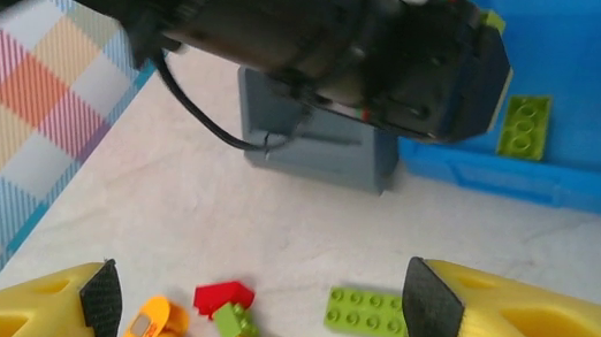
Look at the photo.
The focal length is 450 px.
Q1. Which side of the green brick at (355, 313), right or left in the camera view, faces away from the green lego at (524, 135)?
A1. left

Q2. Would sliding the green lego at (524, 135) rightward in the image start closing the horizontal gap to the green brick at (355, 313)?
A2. no

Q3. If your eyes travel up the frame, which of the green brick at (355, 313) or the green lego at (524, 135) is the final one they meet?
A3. the green lego

